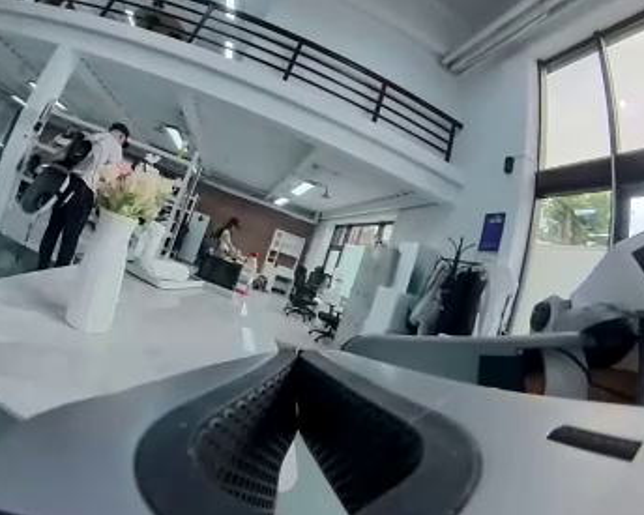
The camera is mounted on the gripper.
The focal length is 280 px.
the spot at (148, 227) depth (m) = 0.96
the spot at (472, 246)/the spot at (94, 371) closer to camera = spot at (94, 371)
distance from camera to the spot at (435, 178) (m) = 3.65
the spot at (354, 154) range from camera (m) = 3.26
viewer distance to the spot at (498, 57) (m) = 3.37
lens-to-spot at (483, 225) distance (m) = 3.23
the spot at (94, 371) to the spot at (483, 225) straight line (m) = 3.73
